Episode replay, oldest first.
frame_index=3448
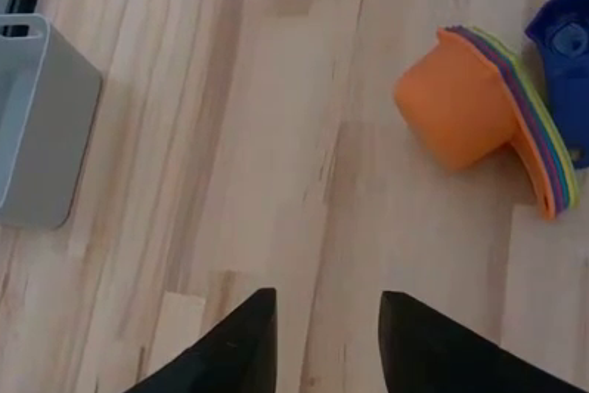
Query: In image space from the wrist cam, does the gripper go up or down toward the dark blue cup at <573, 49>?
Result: up
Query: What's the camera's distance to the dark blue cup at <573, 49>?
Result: 345 millimetres
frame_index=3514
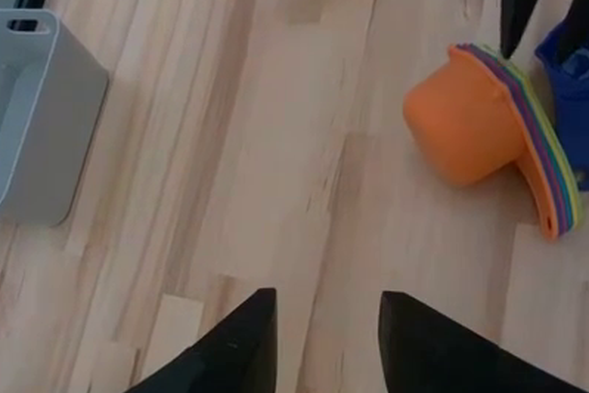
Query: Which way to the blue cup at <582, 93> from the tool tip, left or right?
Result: right
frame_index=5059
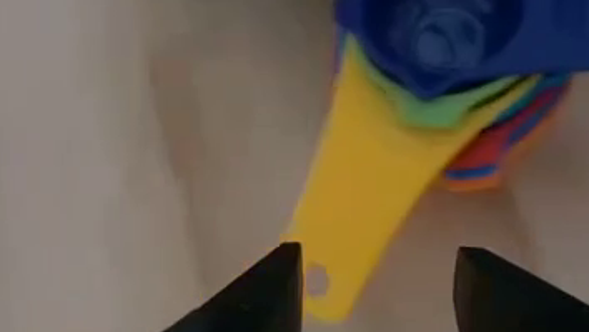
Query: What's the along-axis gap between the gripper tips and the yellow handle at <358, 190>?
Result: 54 millimetres
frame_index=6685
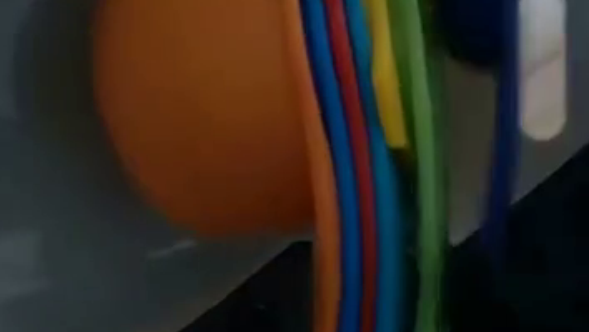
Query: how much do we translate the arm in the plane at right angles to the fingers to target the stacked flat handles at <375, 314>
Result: left by 3 millimetres; down by 1 millimetre
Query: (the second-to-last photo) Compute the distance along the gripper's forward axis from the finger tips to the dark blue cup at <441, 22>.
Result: 71 millimetres
